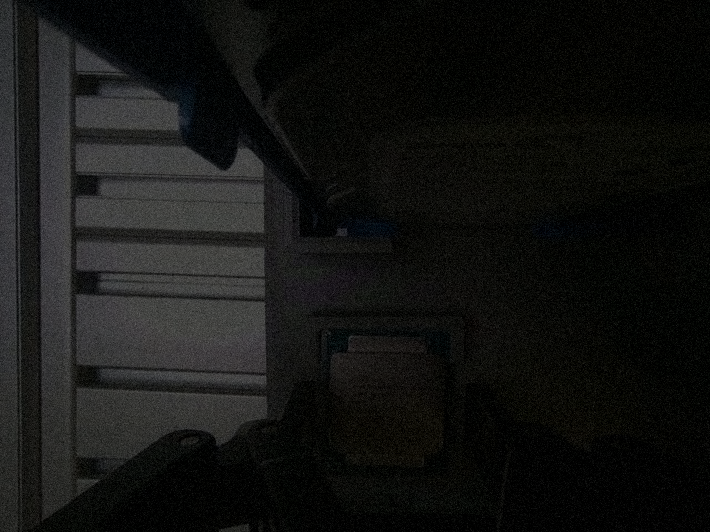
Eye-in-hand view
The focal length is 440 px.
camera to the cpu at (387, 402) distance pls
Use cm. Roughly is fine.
16 cm.
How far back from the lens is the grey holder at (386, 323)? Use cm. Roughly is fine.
16 cm.
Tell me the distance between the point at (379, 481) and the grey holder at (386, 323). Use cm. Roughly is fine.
6 cm.
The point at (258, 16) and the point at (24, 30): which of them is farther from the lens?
The point at (24, 30).
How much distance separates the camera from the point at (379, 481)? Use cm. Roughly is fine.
17 cm.
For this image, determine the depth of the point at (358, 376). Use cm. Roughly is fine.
16 cm.
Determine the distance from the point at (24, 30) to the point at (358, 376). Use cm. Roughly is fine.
19 cm.
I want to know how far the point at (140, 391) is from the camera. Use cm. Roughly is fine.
18 cm.
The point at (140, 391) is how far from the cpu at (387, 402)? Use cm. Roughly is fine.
10 cm.
